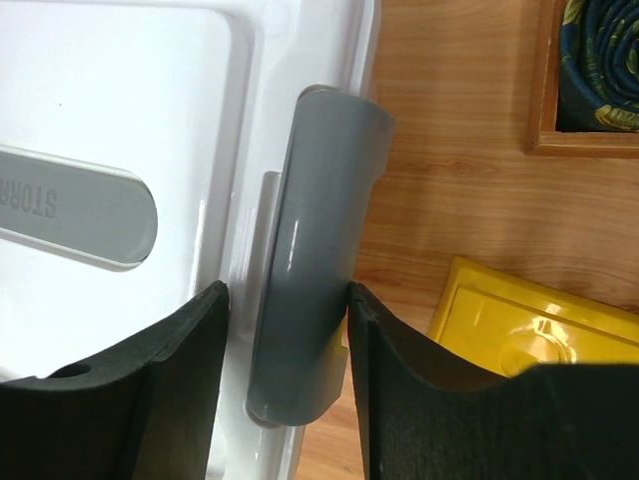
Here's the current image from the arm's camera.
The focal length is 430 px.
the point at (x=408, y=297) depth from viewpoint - 27.7 cm.
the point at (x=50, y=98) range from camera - 15.5 cm.
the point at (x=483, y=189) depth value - 25.8 cm.
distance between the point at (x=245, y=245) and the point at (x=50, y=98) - 9.5 cm.
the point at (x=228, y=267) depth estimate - 14.3 cm.
